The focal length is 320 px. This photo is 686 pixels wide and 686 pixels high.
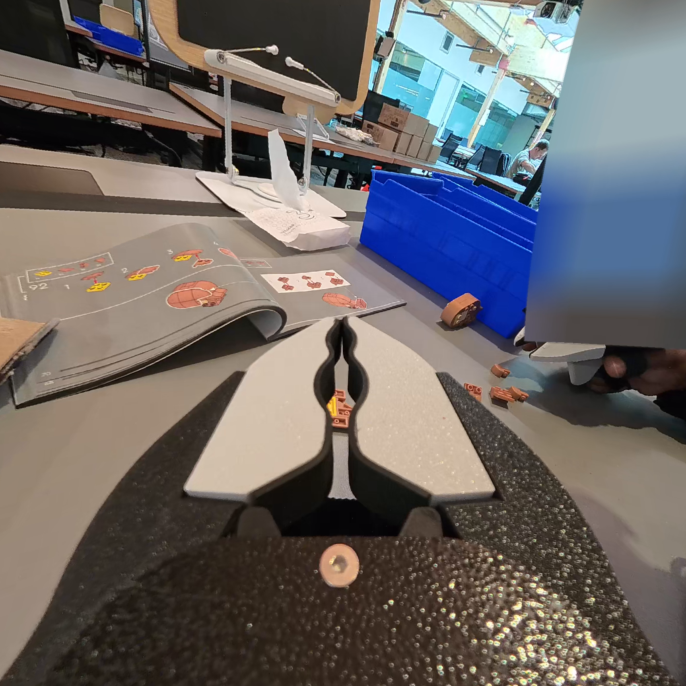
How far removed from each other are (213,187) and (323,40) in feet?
0.941

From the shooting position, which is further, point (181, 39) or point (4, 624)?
point (181, 39)

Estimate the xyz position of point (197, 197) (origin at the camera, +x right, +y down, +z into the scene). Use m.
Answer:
(-0.209, -0.208, 0.464)

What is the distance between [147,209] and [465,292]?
40.6 centimetres

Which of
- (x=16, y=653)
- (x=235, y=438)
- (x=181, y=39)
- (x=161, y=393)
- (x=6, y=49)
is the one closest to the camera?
(x=235, y=438)

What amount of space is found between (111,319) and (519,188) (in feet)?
14.788

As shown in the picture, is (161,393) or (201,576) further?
(161,393)

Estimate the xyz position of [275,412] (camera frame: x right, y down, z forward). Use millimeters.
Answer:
(-17, 18, 81)

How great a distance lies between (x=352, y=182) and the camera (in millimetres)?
2561

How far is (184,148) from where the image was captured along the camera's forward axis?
1.486 metres

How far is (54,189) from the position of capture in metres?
0.358

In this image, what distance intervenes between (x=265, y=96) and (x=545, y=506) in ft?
8.901

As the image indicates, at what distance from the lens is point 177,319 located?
0.728ft

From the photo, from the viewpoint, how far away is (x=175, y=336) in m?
0.214

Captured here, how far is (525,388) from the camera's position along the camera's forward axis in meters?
0.325

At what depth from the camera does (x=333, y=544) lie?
0.051 meters

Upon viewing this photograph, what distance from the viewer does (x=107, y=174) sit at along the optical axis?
43.1 cm

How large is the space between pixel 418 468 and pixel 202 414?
5.3cm

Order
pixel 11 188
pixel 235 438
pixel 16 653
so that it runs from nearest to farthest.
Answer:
1. pixel 235 438
2. pixel 16 653
3. pixel 11 188

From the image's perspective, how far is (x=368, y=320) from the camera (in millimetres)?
340

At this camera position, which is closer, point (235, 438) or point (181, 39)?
point (235, 438)

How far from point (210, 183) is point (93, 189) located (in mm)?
167

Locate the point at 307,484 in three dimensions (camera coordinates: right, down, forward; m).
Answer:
(-0.008, 0.031, 0.069)
